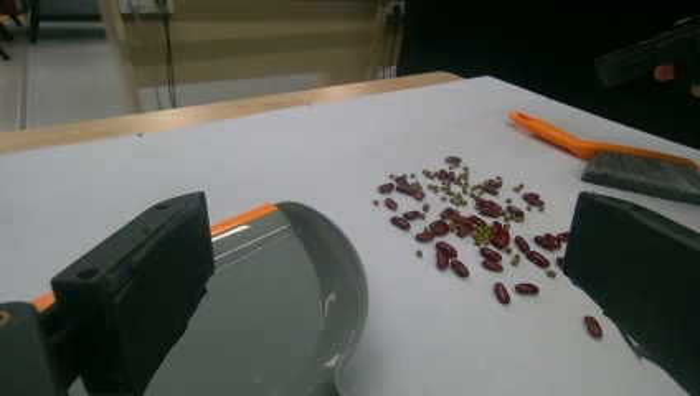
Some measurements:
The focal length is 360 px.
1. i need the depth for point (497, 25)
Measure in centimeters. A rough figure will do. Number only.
108
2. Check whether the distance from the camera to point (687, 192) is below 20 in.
Yep
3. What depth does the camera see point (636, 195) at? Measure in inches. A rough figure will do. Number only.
14
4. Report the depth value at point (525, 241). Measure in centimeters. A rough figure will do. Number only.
28
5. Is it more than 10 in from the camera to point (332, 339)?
Nope
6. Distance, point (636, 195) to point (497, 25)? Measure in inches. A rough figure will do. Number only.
35
